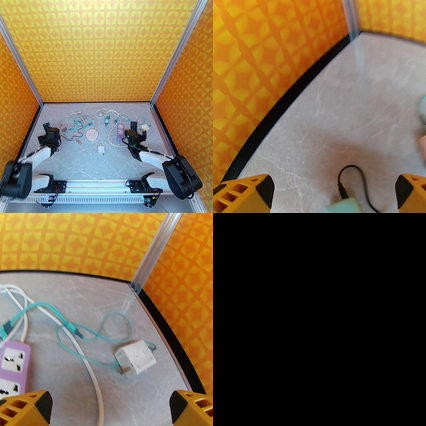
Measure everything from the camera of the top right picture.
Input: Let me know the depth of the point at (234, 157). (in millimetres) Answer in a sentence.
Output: The distance from the camera to the point at (234, 157) is 260 millimetres.
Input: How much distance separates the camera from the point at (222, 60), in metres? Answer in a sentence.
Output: In camera coordinates, the point at (222, 60) has a depth of 0.187 metres.
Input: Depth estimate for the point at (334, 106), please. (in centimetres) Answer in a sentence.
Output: Measured from the camera, the point at (334, 106) is 25.7 centimetres away.
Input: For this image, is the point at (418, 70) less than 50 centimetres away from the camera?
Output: yes
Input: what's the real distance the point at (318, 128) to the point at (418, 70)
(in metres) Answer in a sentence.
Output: Measured in 3D, the distance from the point at (318, 128) to the point at (418, 70) is 0.251 metres.
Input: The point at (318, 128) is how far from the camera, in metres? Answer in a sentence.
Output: From where the picture was taken, the point at (318, 128) is about 0.239 metres away.
